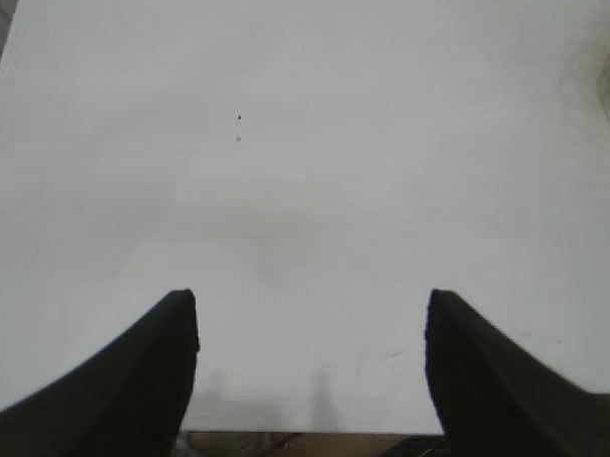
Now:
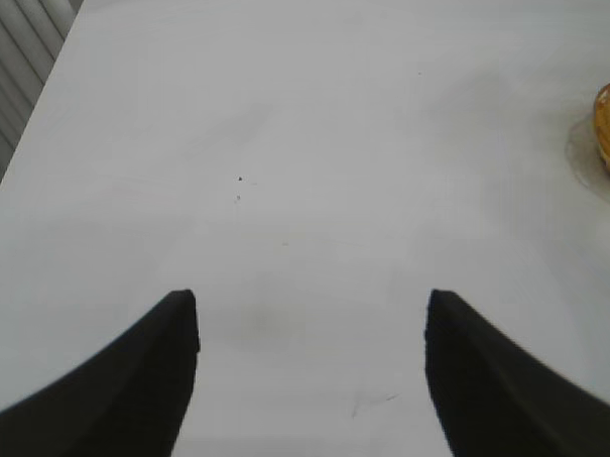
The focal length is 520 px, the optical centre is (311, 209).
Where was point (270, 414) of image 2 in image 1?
[275, 371]
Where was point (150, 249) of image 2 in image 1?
[147, 197]
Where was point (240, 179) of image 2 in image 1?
[239, 117]
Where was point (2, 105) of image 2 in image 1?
out of view
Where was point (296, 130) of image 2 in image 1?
[300, 58]
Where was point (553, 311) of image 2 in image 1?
[566, 267]
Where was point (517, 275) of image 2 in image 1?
[532, 229]
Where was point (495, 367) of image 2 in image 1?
on the gripper
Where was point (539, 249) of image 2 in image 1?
[558, 199]
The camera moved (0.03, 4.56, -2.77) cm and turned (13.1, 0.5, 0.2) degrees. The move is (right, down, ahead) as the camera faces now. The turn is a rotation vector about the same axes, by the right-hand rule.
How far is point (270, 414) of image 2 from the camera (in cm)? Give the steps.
Same point in image 1: (275, 371)
Lens distortion: small
With the camera's turn undone = (275, 371) rotated by (-13.1, -0.5, -0.2) degrees = (267, 514)
Disparity in y = 514 - 414 = 100 px
Pixels from centre = 514 - 209 = 305 px
Depth = (focal length · move down - pixels from centre · move ahead) / disparity = (520 · 4.56 - 305 · (-2.77)) / 100 = (2371.2 - (-844.85)) / 100 = 3216.05 / 100 = 32.2 cm
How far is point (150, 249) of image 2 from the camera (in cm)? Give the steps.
Same point in image 1: (147, 197)
Lens distortion: small
With the camera's turn undone = (147, 197) rotated by (-13.1, -0.5, -0.2) degrees = (139, 318)
Disparity in y = 318 - 249 = 69 px
Pixels from centre = 318 - 209 = 109 px
Depth = (focal length · move down - pixels from centre · move ahead) / disparity = (520 · 4.56 - 109 · (-2.77)) / 69 = (2371.2 - (-301.93)) / 69 = 2673.13 / 69 = 38.7 cm
